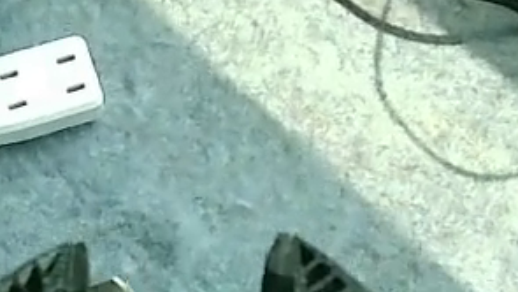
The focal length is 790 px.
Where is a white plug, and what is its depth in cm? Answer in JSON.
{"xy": [34, 92], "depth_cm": 28.9}
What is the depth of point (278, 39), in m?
0.337
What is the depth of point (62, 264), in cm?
11.4
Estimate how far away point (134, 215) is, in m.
0.301
